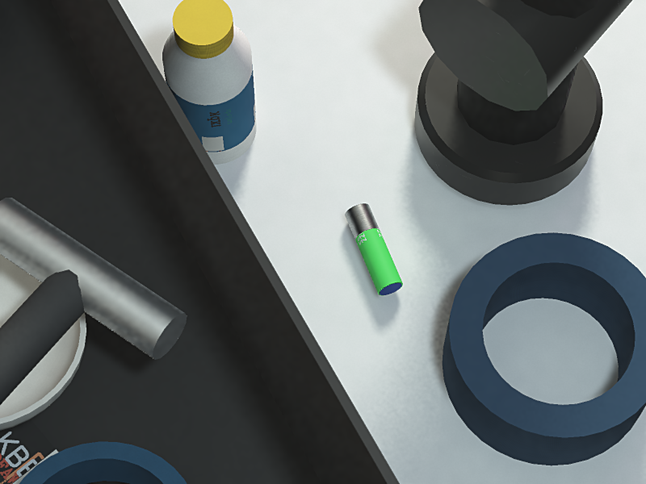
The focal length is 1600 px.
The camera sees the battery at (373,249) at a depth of eight hundred fifty-three millimetres.
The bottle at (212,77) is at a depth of eight hundred eleven millimetres.
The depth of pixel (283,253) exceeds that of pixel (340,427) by one hundred eighty-six millimetres.
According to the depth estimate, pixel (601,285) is eight hundred seventeen millimetres from the camera.
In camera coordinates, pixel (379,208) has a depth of eight hundred seventy-nine millimetres.
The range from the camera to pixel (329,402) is six hundred seventy-eight millimetres.
